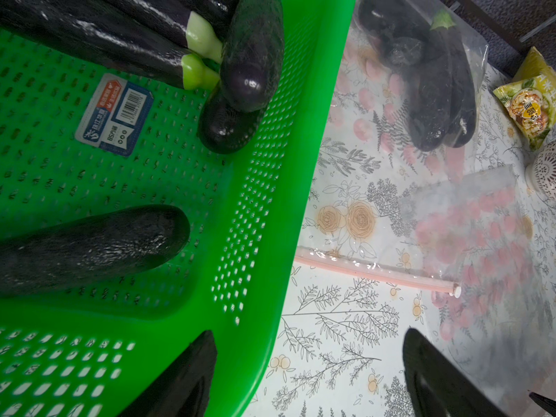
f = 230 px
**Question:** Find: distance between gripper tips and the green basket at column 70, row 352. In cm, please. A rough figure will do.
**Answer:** About 14 cm.

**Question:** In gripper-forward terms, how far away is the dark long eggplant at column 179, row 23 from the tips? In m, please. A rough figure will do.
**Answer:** About 0.15 m along the axis.

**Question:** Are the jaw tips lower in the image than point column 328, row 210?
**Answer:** Yes.

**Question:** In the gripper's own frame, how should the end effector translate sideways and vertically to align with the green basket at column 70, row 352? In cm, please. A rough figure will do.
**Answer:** Aligning the claw with the green basket at column 70, row 352 in gripper coordinates takes 14 cm to the left and 4 cm down.

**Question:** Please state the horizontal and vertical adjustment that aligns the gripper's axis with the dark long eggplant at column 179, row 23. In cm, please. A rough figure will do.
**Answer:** It's 10 cm to the left and 12 cm up.

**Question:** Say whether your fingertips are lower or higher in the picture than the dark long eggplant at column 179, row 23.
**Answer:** The fingertips are lower in the picture.

